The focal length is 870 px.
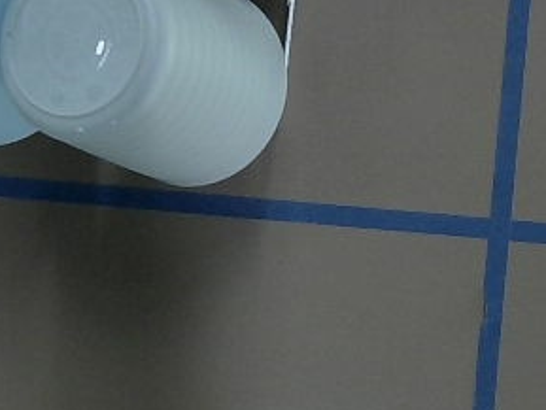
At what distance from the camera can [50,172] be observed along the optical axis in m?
0.403

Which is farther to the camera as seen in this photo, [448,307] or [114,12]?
[448,307]

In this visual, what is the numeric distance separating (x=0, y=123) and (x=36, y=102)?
0.166 feet

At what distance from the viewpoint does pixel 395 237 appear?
1.333ft

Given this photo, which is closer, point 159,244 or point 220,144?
point 220,144

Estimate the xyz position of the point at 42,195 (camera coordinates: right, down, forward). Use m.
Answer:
(-0.106, -0.004, 0.403)

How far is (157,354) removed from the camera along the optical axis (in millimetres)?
407

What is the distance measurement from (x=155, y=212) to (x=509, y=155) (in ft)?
0.543

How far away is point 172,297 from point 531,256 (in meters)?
0.167

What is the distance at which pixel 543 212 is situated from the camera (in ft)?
1.334

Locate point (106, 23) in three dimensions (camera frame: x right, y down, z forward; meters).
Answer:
(-0.047, -0.051, 0.242)

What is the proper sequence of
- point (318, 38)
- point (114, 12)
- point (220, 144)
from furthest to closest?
point (318, 38), point (220, 144), point (114, 12)

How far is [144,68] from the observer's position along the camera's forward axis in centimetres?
24.0

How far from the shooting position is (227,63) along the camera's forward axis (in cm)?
26.8

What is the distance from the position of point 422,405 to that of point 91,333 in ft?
0.511

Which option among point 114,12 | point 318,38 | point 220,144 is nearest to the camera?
point 114,12

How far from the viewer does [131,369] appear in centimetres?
40.8

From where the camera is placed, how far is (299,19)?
40.1 cm

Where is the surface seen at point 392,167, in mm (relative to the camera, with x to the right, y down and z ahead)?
(55, -18, 404)

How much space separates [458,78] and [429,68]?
0.54 inches

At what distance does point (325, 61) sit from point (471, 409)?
0.570ft

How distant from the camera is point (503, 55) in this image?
0.403m
